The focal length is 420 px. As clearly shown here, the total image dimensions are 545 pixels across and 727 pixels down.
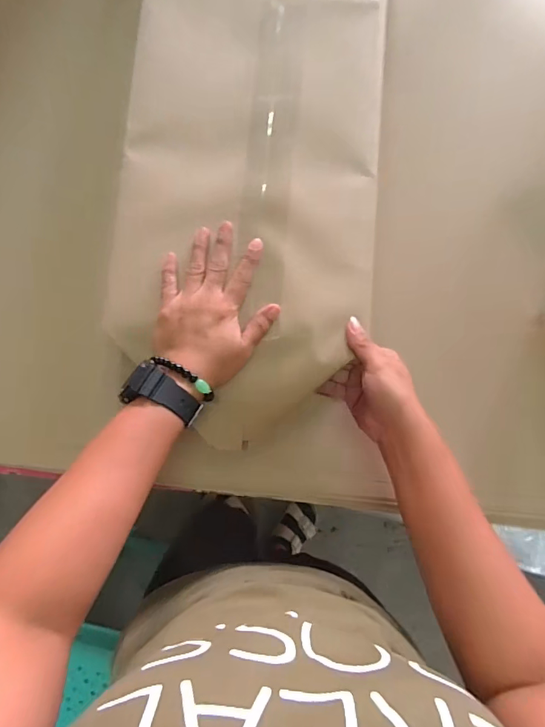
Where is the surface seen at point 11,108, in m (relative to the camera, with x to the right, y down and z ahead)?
(-0.264, -0.255, 0.458)

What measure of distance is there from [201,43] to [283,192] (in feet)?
0.595

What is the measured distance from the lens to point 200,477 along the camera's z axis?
0.429m

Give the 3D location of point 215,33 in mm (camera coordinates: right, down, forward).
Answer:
(-58, -336, 465)

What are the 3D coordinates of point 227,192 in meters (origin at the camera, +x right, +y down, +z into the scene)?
(-0.043, -0.163, 0.428)

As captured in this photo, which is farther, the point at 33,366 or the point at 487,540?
the point at 33,366

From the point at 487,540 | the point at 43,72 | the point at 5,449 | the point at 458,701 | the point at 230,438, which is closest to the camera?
the point at 458,701

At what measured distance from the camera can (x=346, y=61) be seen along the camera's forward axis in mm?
457

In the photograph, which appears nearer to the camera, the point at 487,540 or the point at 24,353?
the point at 487,540

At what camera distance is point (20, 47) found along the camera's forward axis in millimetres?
445

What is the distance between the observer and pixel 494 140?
20.51 inches

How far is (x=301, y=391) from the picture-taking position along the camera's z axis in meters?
0.414

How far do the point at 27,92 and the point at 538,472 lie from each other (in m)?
0.679

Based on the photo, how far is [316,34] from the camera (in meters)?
0.462

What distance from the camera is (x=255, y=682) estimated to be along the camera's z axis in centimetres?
19.8

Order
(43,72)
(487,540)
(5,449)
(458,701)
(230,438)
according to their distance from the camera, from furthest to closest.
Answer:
(5,449) > (43,72) > (230,438) > (487,540) > (458,701)

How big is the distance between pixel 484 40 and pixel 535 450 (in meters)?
0.481

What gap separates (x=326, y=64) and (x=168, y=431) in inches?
15.88

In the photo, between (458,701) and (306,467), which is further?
(306,467)

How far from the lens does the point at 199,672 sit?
0.200 metres

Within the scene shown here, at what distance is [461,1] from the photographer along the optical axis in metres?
0.524

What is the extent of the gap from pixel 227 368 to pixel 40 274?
0.949 ft

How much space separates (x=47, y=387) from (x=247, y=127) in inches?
15.16
